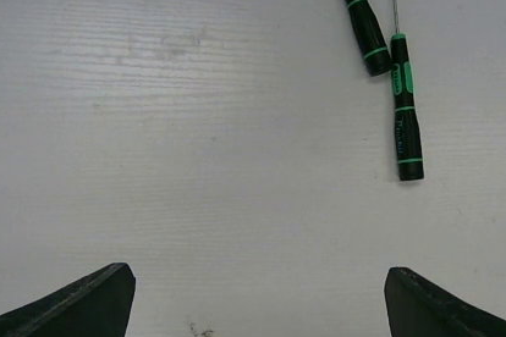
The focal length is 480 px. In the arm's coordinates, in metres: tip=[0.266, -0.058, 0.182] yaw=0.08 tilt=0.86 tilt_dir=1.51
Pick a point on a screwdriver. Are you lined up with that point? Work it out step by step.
Screwdriver: at (407, 127)
Spot straight below the gripper: (226, 238)
Error right in the picture: about 0.117 m
Error up in the picture: about 0.075 m
Picture right, in the arm's axes = (cos(yaw), sin(yaw)) = (cos(0.08), sin(0.08)) = (0.997, 0.080)
Picture up, in the arm's axes = (-sin(yaw), cos(yaw)) = (-0.080, 0.997)
Move = error right * picture right + error up * picture up = 0.117 * (0.997, 0.080) + 0.075 * (-0.080, 0.997) = (0.111, 0.084) m
Goal = tip + move = (0.266, -0.058) + (0.111, 0.084) = (0.377, 0.026) m
Distance to move = sqrt(0.111^2 + 0.084^2) = 0.139 m
Lined up (within 0.02 m)? 0.139 >= 0.02, so no
